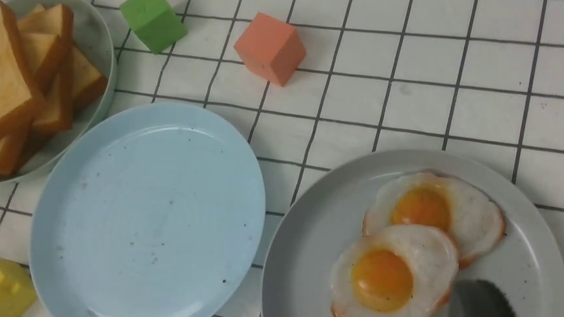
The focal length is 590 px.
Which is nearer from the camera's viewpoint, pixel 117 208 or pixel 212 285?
pixel 212 285

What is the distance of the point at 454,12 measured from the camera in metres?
0.458

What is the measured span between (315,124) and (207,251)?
0.410 feet

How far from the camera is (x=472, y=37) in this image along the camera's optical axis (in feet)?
1.459

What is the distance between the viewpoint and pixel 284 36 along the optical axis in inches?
17.74

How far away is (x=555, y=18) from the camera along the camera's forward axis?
432 mm

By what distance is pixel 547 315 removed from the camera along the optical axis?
346 millimetres

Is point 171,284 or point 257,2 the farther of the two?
point 257,2

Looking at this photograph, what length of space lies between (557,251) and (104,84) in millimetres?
371

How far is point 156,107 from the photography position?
476 millimetres

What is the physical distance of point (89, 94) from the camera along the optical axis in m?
0.508

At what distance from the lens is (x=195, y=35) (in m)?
0.522

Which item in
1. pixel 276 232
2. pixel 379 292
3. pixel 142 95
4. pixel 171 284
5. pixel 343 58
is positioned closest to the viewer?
pixel 379 292

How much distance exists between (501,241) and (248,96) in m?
0.223

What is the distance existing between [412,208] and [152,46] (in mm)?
265

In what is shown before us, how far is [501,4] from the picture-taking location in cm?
44.9

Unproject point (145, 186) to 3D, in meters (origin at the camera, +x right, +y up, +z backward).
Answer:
(-0.107, -0.022, -0.472)

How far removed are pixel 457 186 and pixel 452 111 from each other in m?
0.062

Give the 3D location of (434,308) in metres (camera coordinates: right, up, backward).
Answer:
(0.093, -0.091, -0.358)

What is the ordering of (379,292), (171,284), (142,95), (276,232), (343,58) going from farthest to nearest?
(142,95), (343,58), (171,284), (276,232), (379,292)

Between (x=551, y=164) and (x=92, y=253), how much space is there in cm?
33.8

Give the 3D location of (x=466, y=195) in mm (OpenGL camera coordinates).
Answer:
(121, -25, -387)

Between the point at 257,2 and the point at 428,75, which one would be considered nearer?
the point at 428,75
